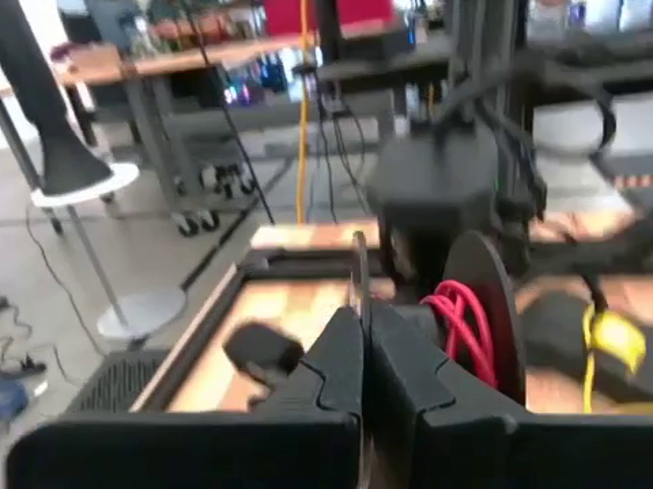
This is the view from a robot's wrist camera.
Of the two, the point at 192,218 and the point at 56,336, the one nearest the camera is the point at 56,336.
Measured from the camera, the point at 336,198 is 2.4 m away.
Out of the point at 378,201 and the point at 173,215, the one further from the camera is the point at 173,215.
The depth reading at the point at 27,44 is 1.4 m.
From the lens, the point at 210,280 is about 2.2 m away.
